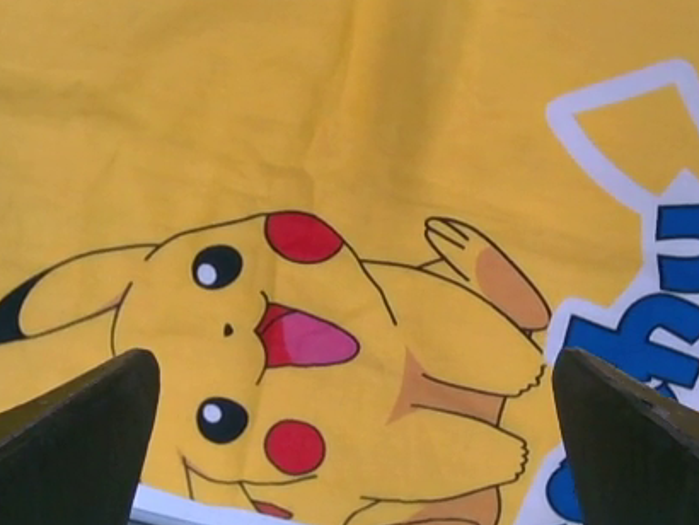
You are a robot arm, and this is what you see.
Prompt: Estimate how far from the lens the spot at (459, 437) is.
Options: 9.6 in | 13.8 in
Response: 13.8 in

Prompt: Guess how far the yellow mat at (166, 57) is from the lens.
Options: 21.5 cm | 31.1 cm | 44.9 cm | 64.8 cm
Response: 31.1 cm

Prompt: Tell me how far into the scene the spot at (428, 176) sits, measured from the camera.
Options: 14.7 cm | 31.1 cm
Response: 31.1 cm

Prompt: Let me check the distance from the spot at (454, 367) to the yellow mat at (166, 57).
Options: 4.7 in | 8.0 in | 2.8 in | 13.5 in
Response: 8.0 in

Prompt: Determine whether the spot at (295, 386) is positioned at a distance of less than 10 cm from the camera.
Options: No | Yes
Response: No

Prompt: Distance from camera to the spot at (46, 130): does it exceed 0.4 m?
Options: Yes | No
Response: No

